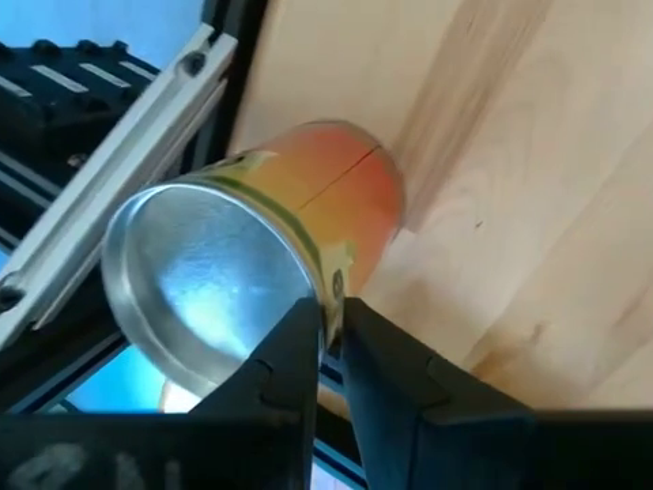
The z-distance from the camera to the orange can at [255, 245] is 4 in.
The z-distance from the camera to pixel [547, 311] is 7 in.
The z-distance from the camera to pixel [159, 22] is 41 in.
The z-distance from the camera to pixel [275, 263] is 4 in.
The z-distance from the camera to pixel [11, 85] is 10 in.
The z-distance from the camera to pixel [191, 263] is 4 in.
